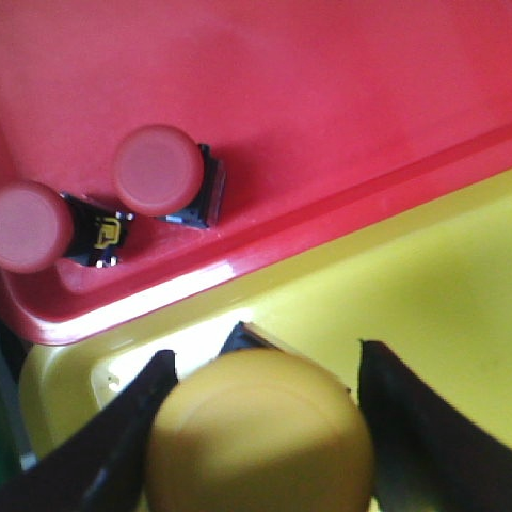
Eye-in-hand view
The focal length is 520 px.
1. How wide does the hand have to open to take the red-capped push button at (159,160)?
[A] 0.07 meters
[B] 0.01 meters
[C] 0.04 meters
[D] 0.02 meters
C
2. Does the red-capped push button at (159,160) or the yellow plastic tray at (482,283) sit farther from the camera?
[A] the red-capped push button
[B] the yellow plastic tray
B
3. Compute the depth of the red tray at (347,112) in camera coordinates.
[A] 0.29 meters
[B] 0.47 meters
A
